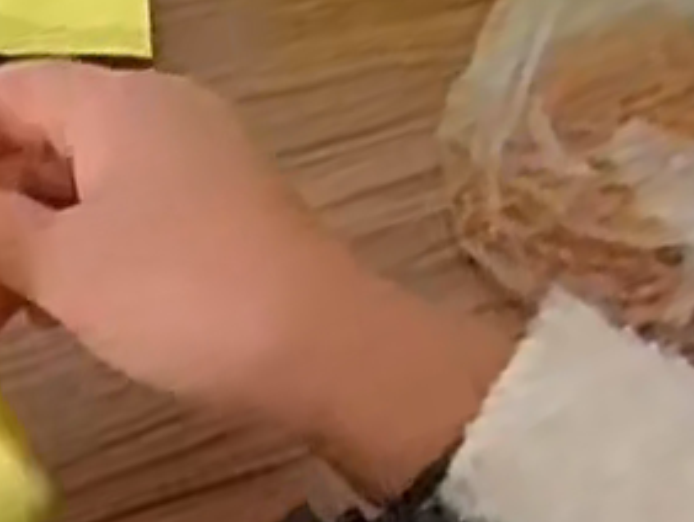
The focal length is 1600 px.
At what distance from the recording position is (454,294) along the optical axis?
1.621ft

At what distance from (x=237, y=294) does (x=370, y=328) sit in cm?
3.3

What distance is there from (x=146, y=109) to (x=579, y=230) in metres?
0.152

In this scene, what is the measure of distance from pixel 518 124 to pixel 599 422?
0.186m

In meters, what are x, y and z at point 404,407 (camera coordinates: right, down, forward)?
(0.013, 0.033, 0.364)

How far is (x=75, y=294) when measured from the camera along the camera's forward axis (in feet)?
1.234

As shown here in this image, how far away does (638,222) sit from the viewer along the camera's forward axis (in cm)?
49.1

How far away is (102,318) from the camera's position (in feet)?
1.225

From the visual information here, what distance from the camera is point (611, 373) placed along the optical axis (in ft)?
1.158

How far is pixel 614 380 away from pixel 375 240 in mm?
173

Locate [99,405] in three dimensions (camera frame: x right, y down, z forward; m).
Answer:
(-0.064, 0.037, 0.420)

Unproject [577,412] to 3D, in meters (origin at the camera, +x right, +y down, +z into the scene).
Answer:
(0.049, 0.032, 0.341)

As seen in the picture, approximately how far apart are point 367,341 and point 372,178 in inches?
6.76

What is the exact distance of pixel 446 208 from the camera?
1.687 feet

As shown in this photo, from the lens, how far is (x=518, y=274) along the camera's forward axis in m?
0.491

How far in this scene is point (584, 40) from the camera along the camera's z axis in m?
0.551

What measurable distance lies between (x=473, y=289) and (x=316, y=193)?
68mm

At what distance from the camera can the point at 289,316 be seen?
1.165 feet
